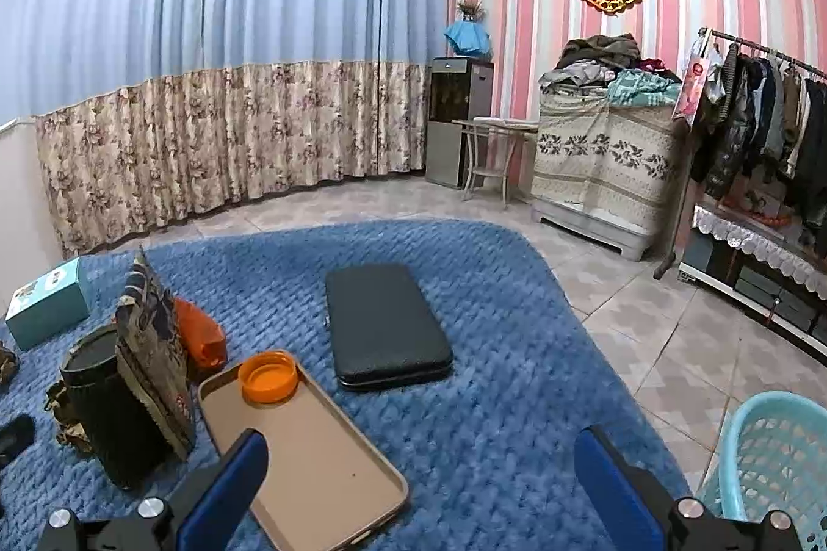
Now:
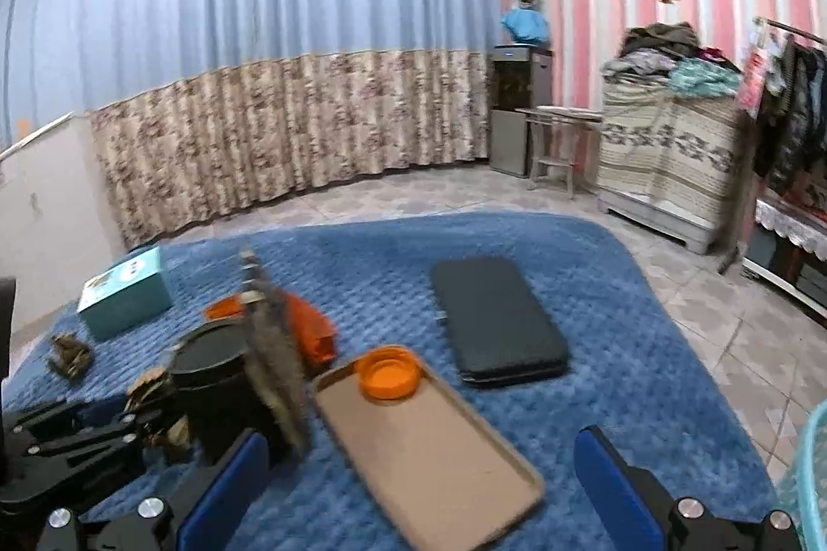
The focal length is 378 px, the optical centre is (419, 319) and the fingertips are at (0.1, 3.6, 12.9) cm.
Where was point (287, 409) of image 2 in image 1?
[162, 408]
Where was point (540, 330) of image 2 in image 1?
[425, 333]
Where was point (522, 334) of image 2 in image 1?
[405, 337]
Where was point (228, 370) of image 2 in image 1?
[107, 370]
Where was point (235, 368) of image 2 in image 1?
[112, 368]
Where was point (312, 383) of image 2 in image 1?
[199, 387]
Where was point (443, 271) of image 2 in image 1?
[335, 278]
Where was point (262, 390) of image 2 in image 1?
[137, 389]
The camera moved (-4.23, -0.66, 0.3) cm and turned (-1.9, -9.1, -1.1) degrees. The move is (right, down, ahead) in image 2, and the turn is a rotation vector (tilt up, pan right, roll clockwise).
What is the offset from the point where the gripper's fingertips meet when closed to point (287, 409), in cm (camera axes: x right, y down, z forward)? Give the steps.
Match in image 1: (162, 408)
Lens distortion: too large to triangulate
Estimated depth ≈ 18.0 cm
Right of the camera ≈ -6.7 cm
Down from the camera ≈ 4.6 cm
Offset = (right, down, depth) - fingertips = (-6.7, 4.6, 18.0) - (0.1, 3.6, 12.9) = (-6.8, 1.0, 5.1) cm
Between the fingers? no
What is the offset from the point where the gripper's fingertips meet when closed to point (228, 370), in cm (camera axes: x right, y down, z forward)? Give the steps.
Match in image 1: (107, 370)
Lens distortion: too large to triangulate
Estimated depth ≈ 16.2 cm
Right of the camera ≈ -9.1 cm
Down from the camera ≈ 2.5 cm
Offset = (right, down, depth) - fingertips = (-9.1, 2.5, 16.2) - (0.1, 3.6, 12.9) = (-9.2, -1.1, 3.3) cm
Between the fingers? no
